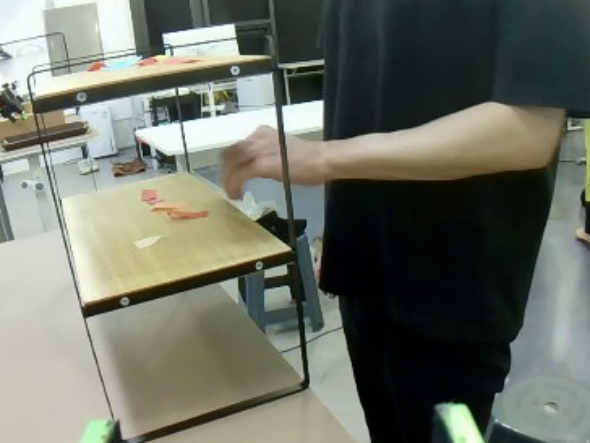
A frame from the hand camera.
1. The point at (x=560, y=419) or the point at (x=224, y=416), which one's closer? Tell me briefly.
The point at (x=224, y=416), I think.
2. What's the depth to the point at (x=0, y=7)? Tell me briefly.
5.48 m from the camera.
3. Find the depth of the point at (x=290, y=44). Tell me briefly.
Depth: 7.51 m.
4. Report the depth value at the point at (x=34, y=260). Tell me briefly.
It's about 1.04 m away.
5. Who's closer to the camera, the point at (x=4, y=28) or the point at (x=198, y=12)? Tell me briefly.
The point at (x=4, y=28) is closer to the camera.
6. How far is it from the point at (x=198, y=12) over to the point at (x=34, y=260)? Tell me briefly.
They're about 6.21 m apart.
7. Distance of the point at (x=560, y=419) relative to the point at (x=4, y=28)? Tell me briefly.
6.35 m or so.
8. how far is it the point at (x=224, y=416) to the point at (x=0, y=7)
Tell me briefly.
Around 6.35 m.
